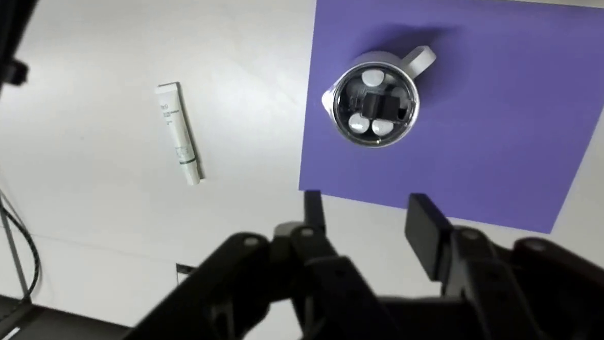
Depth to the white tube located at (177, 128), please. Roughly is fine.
516 millimetres
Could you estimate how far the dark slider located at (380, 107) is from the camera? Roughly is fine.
370 millimetres
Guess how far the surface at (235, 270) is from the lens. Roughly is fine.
103 millimetres
